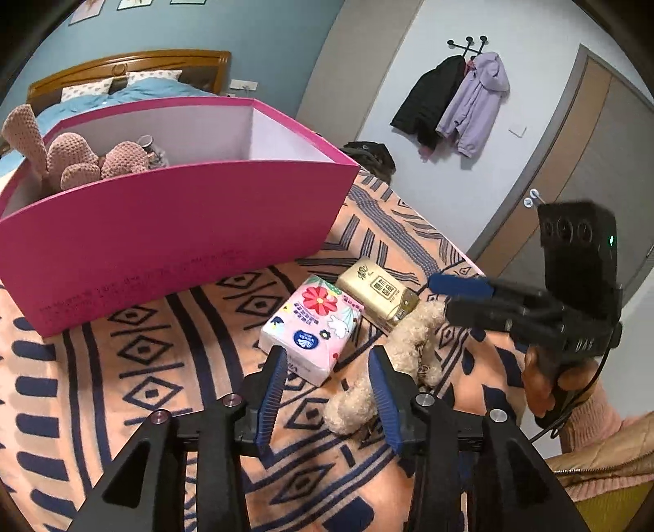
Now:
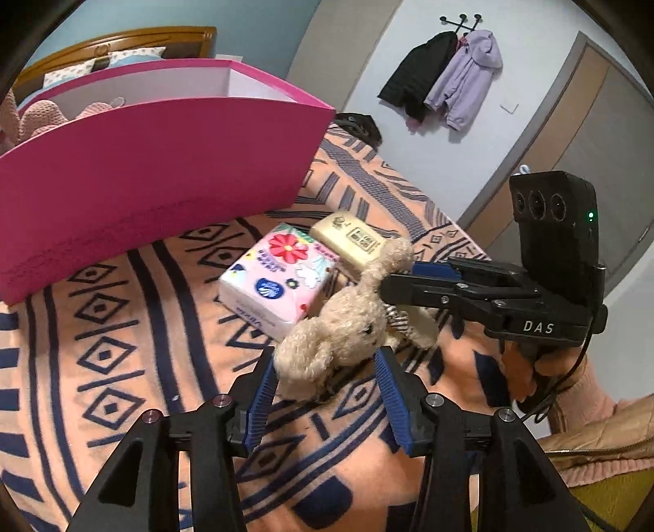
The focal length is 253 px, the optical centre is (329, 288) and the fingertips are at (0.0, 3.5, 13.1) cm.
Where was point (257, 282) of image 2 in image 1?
[295, 333]
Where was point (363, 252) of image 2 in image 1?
[385, 300]
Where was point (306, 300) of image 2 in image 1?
[337, 349]
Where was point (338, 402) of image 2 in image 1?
[364, 435]
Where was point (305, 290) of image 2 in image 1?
[336, 340]
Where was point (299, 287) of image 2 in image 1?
[331, 337]
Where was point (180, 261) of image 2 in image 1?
[219, 309]
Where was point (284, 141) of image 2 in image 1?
[313, 199]
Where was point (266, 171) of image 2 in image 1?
[296, 225]
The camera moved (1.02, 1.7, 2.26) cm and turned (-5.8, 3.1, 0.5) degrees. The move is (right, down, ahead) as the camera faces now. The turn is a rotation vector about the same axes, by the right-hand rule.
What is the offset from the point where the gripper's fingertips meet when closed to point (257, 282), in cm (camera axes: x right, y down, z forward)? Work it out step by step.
Match in image 1: (295, 333)
Lens distortion: small
Without the rotation = (295, 333) rotated by (5.8, -3.1, -0.5) degrees = (282, 308)
Disparity in y = 308 − 282 = 26 px
Pixels from centre = 308 − 288 = 20 px
Depth = (focal length × move down − pixels from centre × move ahead) / disparity = (253 × 1.7 − 20 × 2.26) / 26 = (430.1 − 45.2) / 26 = 384.9 / 26 = 14.8 cm
Right of the camera = (x − centre x) × depth / focal length = (257 − 329) × 14.8 / 253 = -4.2 cm
Down from the camera = (y − centre y) × depth / focal length = (282 − 288) × 14.8 / 253 = -0.4 cm
Offset = (right, down, depth) − fingertips = (-4.2, -0.4, 14.8) − (0.0, 3.5, 13.1) = (-4.2, -3.9, 1.7) cm
Would the fingertips close on that exact spot? no
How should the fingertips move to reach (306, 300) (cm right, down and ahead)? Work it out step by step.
Match in image 1: (337, 349)
Lens distortion: too large to triangulate
Depth ≈ 14.7 cm
Right of the camera = (x − centre x) × depth / focal length = (306 − 329) × 14.7 / 253 = -1.3 cm
Down from the camera = (y − centre y) × depth / focal length = (300 − 288) × 14.7 / 253 = 0.7 cm
Offset = (right, down, depth) − fingertips = (-1.3, 0.7, 14.7) − (0.0, 3.5, 13.1) = (-1.3, -2.8, 1.6) cm
Would the fingertips close on that exact spot? no
